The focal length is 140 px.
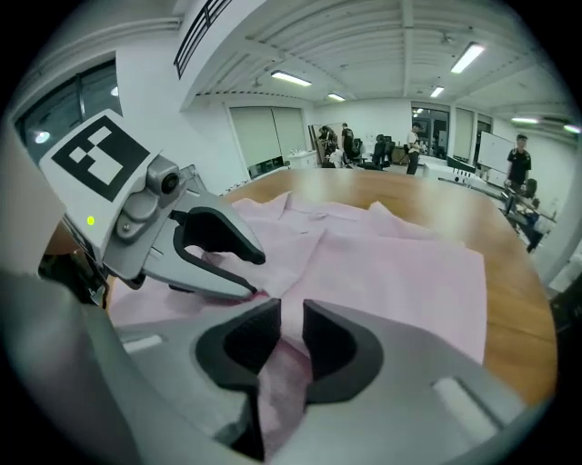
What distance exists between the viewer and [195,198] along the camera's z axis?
0.119 metres

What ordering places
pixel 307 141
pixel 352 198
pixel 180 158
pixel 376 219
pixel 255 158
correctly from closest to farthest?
1. pixel 376 219
2. pixel 352 198
3. pixel 180 158
4. pixel 255 158
5. pixel 307 141

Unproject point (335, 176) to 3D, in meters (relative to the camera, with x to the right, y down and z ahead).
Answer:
(0.163, -0.213, 0.485)

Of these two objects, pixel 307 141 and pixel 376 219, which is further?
pixel 307 141

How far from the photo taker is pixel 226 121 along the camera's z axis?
2.729m

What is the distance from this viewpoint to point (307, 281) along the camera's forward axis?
15.6cm

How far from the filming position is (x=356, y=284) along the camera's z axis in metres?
0.138

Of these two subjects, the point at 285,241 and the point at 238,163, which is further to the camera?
the point at 238,163

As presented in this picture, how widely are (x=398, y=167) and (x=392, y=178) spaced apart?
17.637 ft

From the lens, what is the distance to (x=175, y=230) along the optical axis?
9.4 cm

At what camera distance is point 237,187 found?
11.085 ft

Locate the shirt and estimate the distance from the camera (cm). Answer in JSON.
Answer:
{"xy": [290, 354], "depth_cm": 9.5}

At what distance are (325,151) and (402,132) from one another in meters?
3.203

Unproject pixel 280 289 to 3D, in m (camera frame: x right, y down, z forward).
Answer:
(-0.013, 0.067, 0.155)

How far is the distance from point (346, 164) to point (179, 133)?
4.401m

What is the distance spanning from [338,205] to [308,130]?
21.319ft

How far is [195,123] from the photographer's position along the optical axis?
219.7cm

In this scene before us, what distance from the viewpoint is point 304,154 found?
12.746 ft
